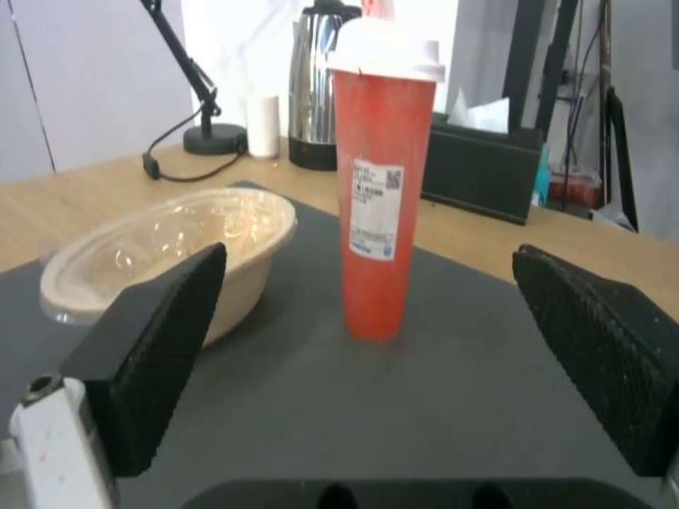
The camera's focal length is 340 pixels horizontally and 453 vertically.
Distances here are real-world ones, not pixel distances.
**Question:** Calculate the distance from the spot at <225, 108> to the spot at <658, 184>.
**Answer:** 3031 millimeters

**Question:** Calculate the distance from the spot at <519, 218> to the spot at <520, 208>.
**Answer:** 12 millimeters

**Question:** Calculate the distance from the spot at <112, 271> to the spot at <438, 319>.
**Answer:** 306 millimeters

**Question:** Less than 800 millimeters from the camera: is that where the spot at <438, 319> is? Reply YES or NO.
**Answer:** YES

